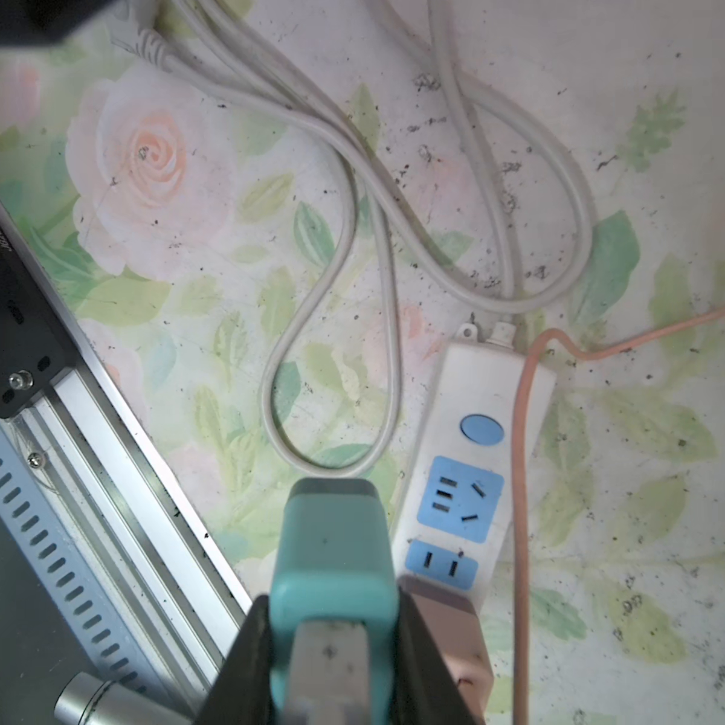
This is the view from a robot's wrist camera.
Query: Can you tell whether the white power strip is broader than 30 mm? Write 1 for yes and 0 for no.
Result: 1
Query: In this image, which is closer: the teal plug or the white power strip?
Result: the teal plug
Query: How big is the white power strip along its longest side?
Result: 125 mm
